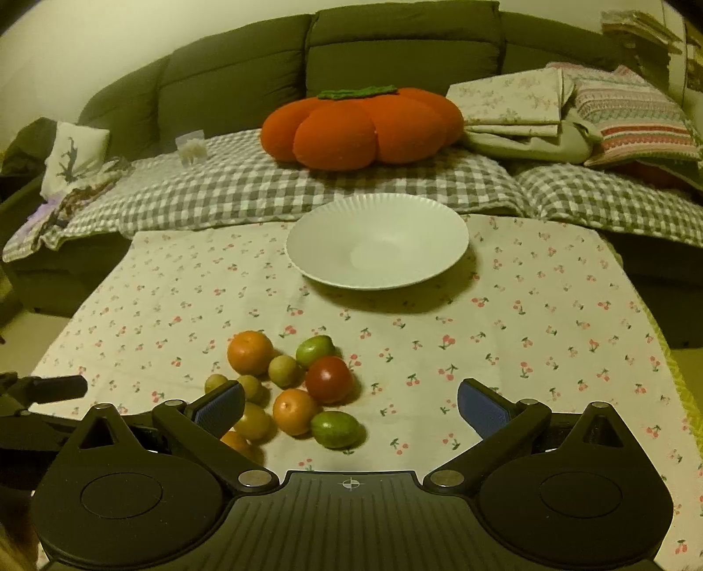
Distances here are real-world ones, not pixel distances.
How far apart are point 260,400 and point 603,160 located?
683 mm

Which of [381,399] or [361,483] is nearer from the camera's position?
[361,483]

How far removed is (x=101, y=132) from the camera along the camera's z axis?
0.876 meters

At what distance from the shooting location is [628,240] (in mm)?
409

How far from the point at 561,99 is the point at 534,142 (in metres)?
0.141

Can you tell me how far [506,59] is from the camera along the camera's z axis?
0.673 meters

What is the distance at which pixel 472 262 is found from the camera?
1.235 feet

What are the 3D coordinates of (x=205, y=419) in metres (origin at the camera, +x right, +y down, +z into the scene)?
(-0.046, 0.036, 0.091)

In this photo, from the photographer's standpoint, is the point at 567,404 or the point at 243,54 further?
the point at 243,54

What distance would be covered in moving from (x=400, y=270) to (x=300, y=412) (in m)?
0.201

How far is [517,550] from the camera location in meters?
0.035

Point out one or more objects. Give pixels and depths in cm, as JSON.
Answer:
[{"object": "white plate", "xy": [377, 239], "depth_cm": 42.3}, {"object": "dark green sofa", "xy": [396, 52], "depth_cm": 73.2}]

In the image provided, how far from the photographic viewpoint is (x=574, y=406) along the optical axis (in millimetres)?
217

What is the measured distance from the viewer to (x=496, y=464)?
0.200ft

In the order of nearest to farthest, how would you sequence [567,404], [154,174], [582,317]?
[567,404], [582,317], [154,174]

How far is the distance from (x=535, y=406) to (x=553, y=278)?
32.0 cm

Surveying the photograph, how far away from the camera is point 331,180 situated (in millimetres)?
488

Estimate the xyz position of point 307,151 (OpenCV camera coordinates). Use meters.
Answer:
(-0.066, -0.224, 0.445)
